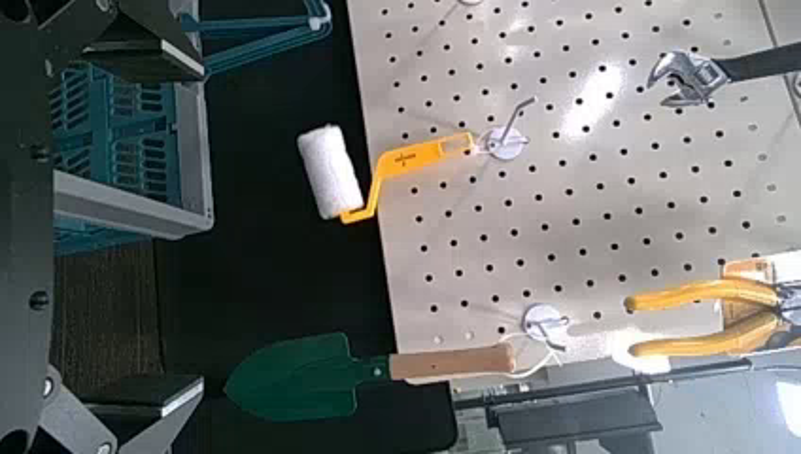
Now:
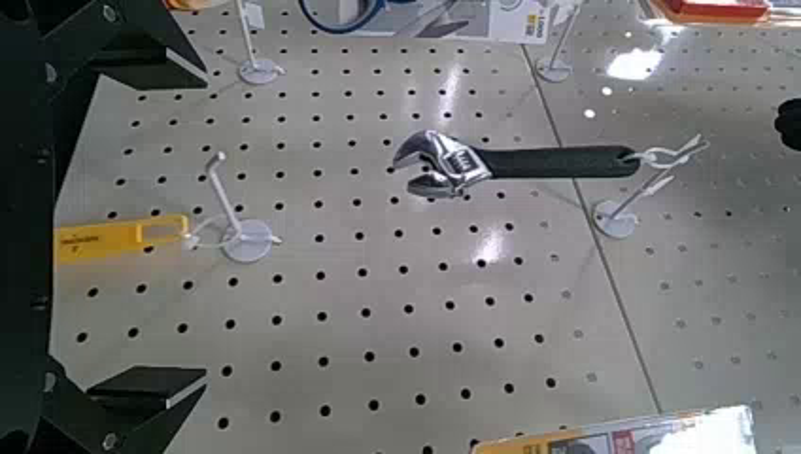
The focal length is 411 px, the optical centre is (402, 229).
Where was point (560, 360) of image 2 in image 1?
[754, 208]
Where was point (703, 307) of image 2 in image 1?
out of view
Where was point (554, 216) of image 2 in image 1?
[754, 90]
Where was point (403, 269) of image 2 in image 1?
[623, 151]
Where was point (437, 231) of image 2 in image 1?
[648, 117]
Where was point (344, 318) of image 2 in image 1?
[585, 192]
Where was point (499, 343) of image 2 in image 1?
[704, 199]
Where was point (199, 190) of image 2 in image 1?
[456, 107]
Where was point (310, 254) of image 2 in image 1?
[552, 148]
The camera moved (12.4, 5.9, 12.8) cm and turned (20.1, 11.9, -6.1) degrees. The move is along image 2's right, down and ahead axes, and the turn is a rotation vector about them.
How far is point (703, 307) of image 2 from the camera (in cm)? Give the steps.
Same point in image 1: out of view, so can't triangulate
Depth by eye ≈ 30.1 cm
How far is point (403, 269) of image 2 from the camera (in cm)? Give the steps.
Same point in image 1: (623, 151)
Lens distortion: small
Without the rotation = (623, 151) rotated by (-20.1, -11.9, 6.1) degrees = (522, 315)
Shift in x = 522 − 403 = 119 px
Pixels from centre = 522 − 402 = 120 px
Depth = (focal length × move right − pixels from centre × move ahead) / shift = (411 × 12.4 − 120 × 12.8) / 119 = (5096.4 − 1536) / 119 = 3560.4 / 119 = 29.9 cm
